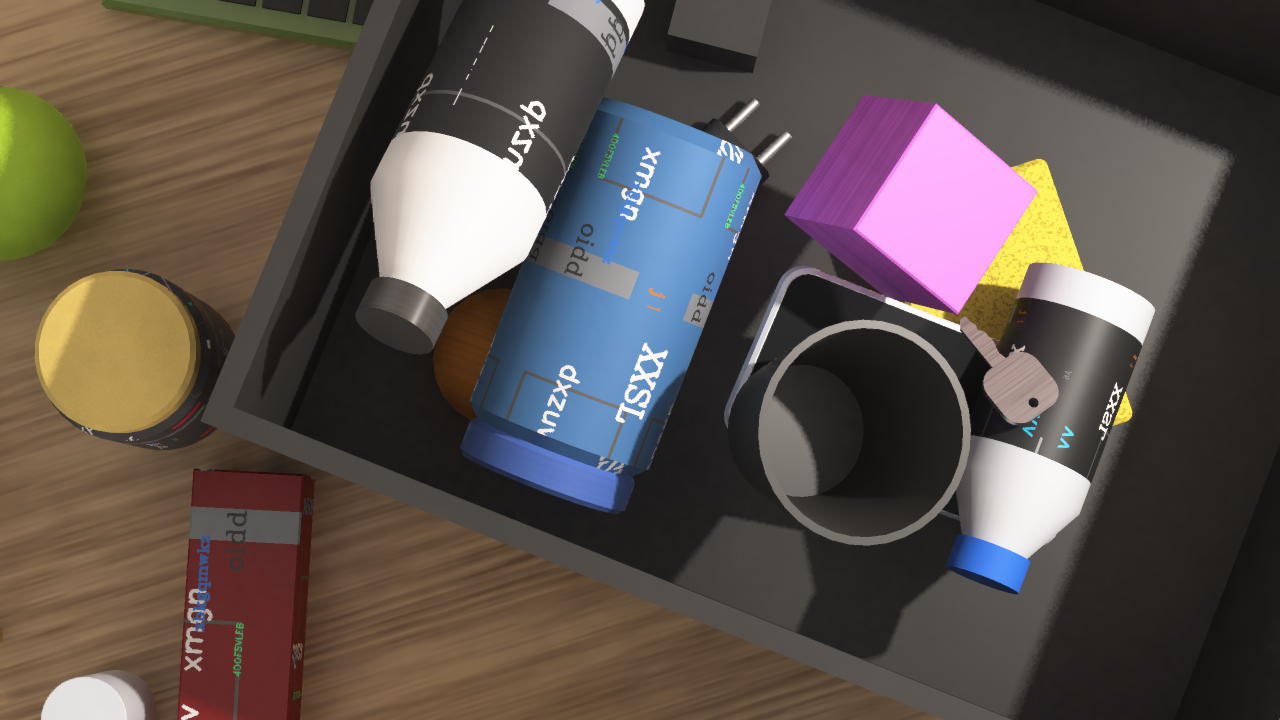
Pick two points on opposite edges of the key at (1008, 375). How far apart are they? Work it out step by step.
Actual size ≈ 4.7 cm
Opposite edges: (962, 318), (1040, 414)
Size in the image = √((1040 − 962)² + (414 − 318)²) = 124 px
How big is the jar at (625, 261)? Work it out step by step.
Actual size ≈ 14.5 cm
Opposite edges: (538, 489), (679, 122)
Size in the image = √((679 − 538)² + (489 − 122)²) = 393 px
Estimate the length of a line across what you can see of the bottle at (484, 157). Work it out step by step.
Actual size ≈ 6.1 cm
Opposite edges: (402, 118), (556, 192)
Size in the image = √((556 − 402)² + (192 − 118)²) = 171 px
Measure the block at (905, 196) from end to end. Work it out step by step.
Actual size ≈ 7.7 cm
Opposite edges: (829, 146), (995, 256)
Size in the image = √((995 − 829)² + (256 − 146)²) = 199 px
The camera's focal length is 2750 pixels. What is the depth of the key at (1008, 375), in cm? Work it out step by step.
Depth = focal length × actual size / size in the image = 2750 × 4.7 / 124 = 104.2 cm
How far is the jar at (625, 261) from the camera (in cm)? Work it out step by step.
Depth = focal length × actual size / size in the image = 2750 × 14.5 / 393 = 101.5 cm
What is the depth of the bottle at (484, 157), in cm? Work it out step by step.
Depth = focal length × actual size / size in the image = 2750 × 6.1 / 171 = 98.1 cm
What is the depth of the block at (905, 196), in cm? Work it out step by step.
Depth = focal length × actual size / size in the image = 2750 × 7.7 / 199 = 106.4 cm
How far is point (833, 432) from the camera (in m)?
1.06
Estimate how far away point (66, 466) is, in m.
1.14
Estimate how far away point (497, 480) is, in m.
1.14
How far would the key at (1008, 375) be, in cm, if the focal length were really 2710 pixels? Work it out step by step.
Depth = focal length × actual size / size in the image = 2710 × 4.7 / 124 = 102.7 cm
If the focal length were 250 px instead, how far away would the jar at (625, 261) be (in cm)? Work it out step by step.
Depth = focal length × actual size / size in the image = 250 × 14.5 / 393 = 9.2 cm
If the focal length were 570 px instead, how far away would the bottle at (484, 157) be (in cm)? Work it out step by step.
Depth = focal length × actual size / size in the image = 570 × 6.1 / 171 = 20.3 cm
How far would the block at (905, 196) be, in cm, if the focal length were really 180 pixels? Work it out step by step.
Depth = focal length × actual size / size in the image = 180 × 7.7 / 199 = 7.0 cm
